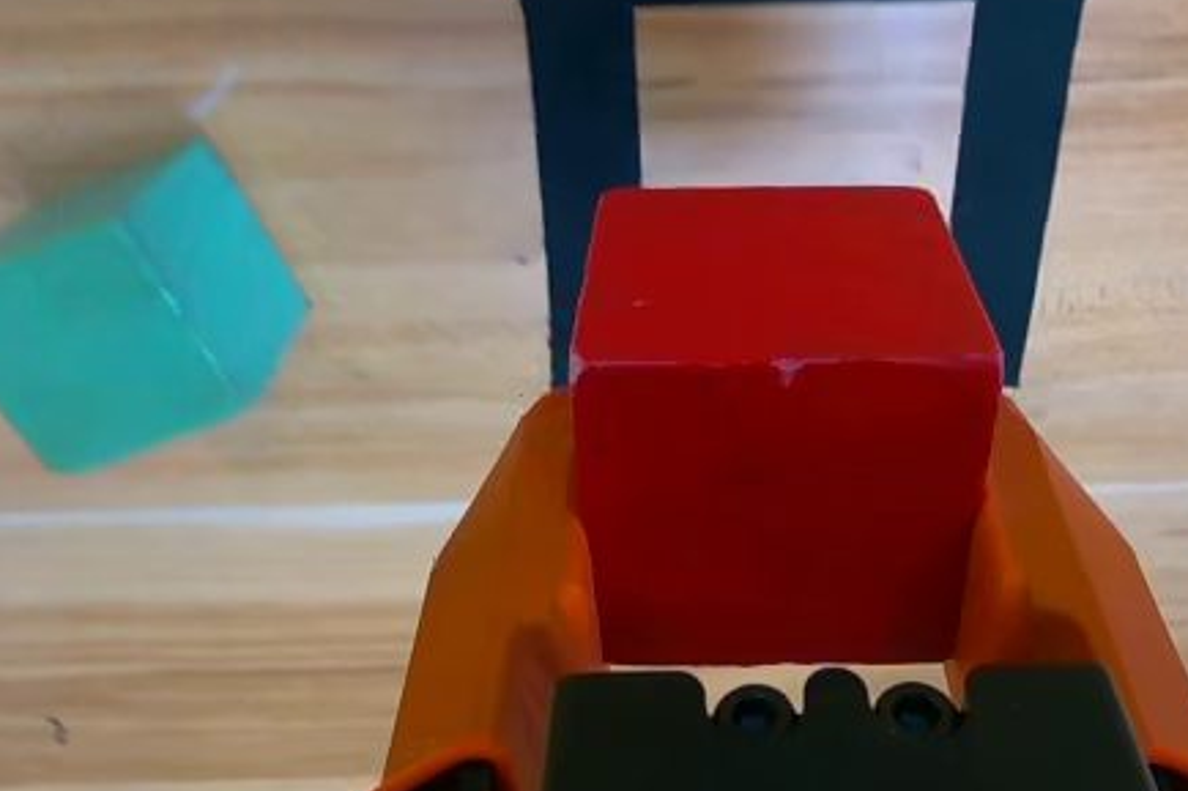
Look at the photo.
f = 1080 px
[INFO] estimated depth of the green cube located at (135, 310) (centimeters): 17.6
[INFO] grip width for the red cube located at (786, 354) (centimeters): 4.1
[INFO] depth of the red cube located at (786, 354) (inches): 4.0
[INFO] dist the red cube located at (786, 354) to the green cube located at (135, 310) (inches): 4.9
